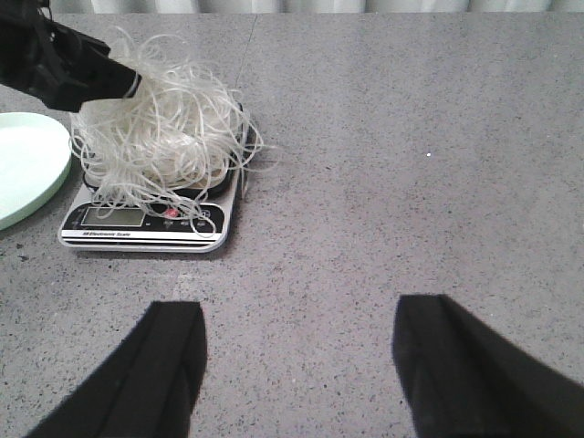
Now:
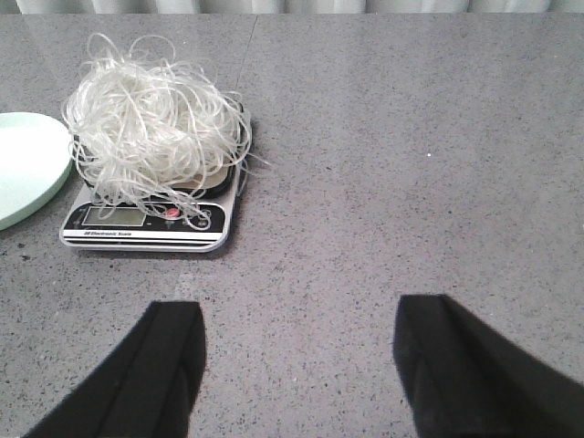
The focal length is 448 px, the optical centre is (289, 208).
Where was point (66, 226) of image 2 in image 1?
[64, 226]
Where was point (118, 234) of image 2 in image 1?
[116, 234]
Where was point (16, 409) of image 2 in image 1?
[15, 410]
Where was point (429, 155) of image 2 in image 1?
[429, 155]
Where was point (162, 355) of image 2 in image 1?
on the gripper
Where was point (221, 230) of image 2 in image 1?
[220, 230]
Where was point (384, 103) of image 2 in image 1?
[384, 103]
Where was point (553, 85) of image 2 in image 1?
[553, 84]
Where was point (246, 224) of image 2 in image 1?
[246, 224]
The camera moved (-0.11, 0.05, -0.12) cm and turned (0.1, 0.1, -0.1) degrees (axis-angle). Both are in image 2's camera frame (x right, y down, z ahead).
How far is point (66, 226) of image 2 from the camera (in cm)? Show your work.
In image 1: (64, 226)
Lens distortion: small
With the camera's turn undone = (64, 226) rotated by (-0.1, -0.1, 0.1) degrees = (63, 226)
Shift in x = 63 - 66 = -3 px, too small to triangulate
Depth ~ 39.8 cm
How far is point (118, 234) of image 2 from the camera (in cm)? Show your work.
In image 1: (116, 234)
Lens distortion: small
With the camera's turn undone = (116, 234) rotated by (-0.1, -0.1, 0.1) degrees = (115, 234)
Shift in x = 115 - 118 = -3 px, too small to triangulate
Depth ~ 39.2 cm
